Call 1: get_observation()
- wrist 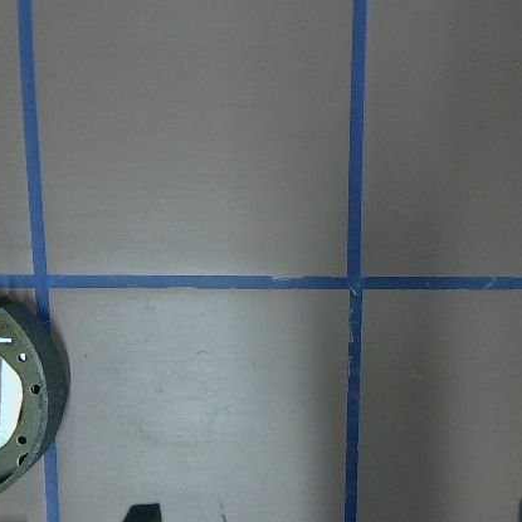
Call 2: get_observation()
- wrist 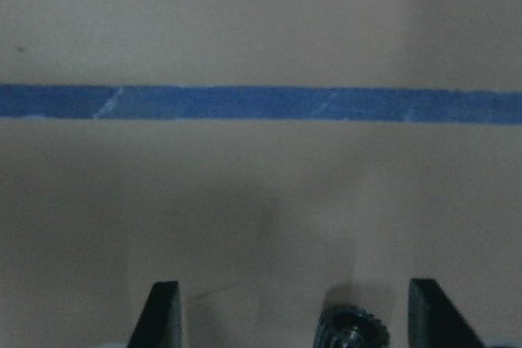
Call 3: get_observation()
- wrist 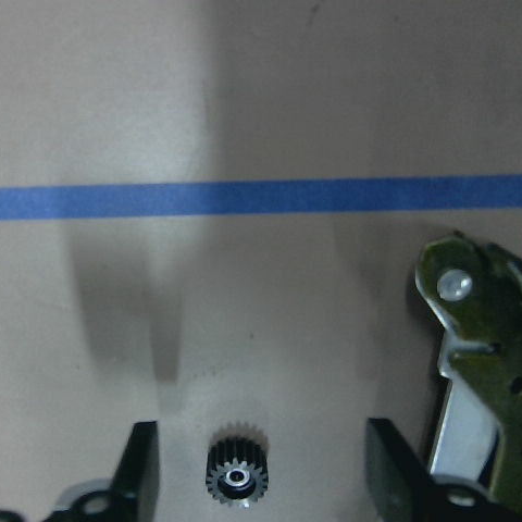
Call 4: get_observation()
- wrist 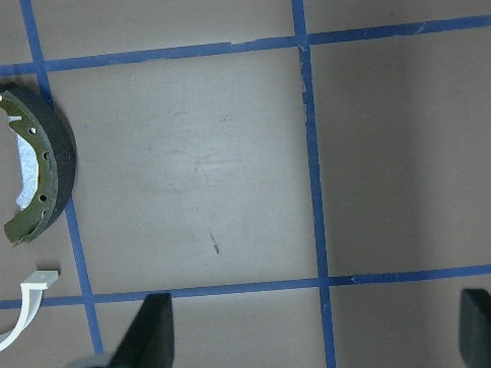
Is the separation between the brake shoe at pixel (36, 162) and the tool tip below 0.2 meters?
No.
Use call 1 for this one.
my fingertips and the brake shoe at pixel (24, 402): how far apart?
0.353 meters away.
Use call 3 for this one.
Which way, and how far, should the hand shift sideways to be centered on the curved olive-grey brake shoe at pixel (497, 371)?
Should be 0.068 meters right.
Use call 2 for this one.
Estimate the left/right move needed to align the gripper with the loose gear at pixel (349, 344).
0.016 meters right to line up with the loose gear at pixel (349, 344).
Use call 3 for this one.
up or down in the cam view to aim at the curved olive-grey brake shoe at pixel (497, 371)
Needs to go up.
